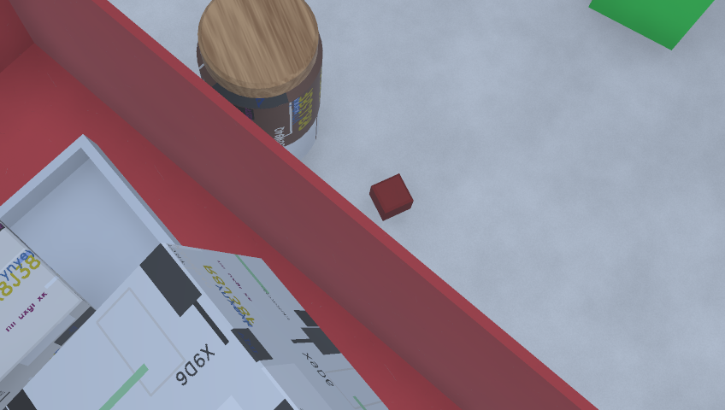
[request] Using depth, how far is the spot at 531,24 from the jar located at 266,65?
[reply] About 22.4 cm.
[request] Using depth, how far is the block located at 391,196 from the spot at 26,328?
[reply] About 23.4 cm.
[request] Using depth, how far is the spot at 263,128 from the spot at 111,41?
[reply] About 9.4 cm.
[request] Using depth, how far is the spot at 136,87 from the spot at 368,381?
[reply] About 20.4 cm.
[request] Need depth of the block located at 391,196 from the camera.
[reply] It's 51.5 cm away.
[request] Need depth of the spot at 136,87 from the camera.
[reply] 44.2 cm, roughly.
[request] How far into the scene is the jar located at 266,65, counting from the camera?
[reply] Roughly 42.5 cm.
